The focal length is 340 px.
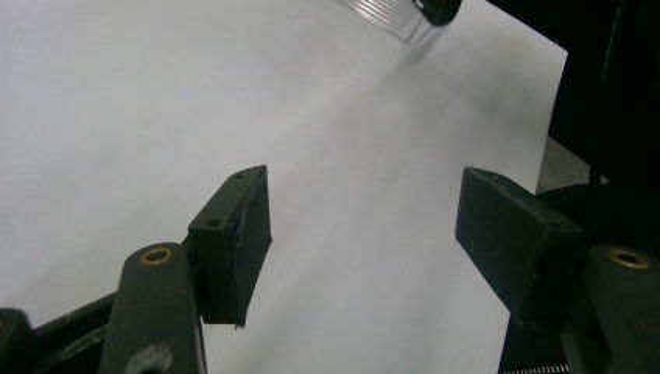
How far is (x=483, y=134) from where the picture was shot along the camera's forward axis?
295 millimetres

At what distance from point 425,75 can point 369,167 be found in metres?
0.142

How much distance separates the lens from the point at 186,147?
19.6 centimetres

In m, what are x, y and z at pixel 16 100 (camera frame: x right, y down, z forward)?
(-0.167, -0.046, 0.179)

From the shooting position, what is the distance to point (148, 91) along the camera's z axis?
210mm

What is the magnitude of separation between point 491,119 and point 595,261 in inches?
10.94

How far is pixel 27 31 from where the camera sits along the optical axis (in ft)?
0.676

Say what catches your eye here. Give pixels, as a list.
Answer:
- clear ridged holder [385, 14]

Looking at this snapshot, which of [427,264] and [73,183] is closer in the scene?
[73,183]

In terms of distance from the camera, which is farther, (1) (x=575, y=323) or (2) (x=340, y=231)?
(2) (x=340, y=231)

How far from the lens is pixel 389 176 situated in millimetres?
232

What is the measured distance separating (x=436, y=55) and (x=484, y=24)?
140mm

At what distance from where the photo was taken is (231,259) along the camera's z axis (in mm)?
73

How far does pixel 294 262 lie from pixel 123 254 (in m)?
0.081

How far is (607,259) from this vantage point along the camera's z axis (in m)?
0.064

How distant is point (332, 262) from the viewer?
18.4 cm

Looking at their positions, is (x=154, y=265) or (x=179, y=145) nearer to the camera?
(x=154, y=265)

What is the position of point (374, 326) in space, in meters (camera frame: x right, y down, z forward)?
(0.023, 0.072, 0.172)
